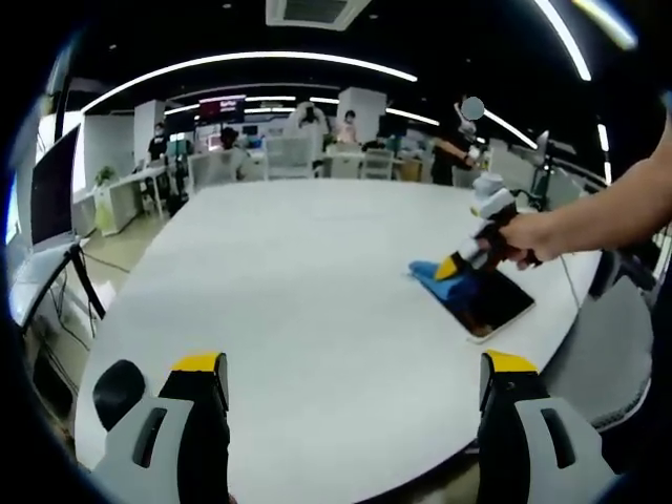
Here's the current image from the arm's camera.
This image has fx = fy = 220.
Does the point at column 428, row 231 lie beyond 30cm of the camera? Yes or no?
yes
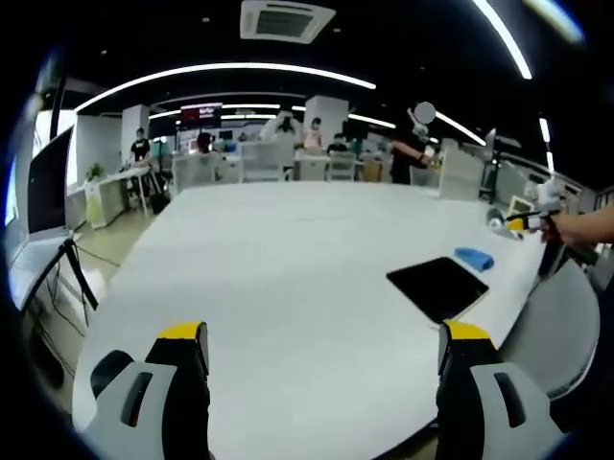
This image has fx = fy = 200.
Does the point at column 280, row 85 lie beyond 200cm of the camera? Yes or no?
yes
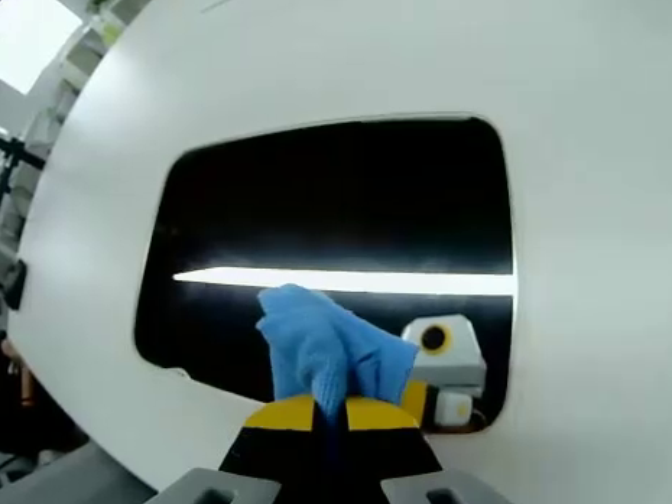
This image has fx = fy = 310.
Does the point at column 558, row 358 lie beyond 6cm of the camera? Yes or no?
yes
